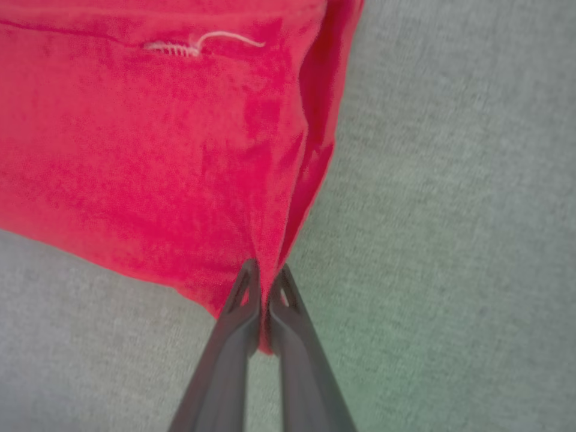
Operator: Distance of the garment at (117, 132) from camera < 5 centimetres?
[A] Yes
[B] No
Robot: [B] No
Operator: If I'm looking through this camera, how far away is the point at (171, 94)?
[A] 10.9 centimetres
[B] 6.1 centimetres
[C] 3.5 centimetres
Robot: [A] 10.9 centimetres
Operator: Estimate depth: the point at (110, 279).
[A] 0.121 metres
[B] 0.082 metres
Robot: [A] 0.121 metres
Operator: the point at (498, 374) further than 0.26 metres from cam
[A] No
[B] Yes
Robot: [A] No
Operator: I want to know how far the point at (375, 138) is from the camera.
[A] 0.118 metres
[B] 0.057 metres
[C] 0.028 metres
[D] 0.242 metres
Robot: [A] 0.118 metres
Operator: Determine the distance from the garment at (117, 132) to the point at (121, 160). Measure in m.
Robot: 0.011 metres
